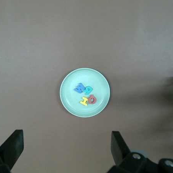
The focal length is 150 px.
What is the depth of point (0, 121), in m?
0.63
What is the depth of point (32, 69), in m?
0.61
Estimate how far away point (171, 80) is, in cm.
62.2
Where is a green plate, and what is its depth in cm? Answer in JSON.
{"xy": [101, 104], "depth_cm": 61.2}
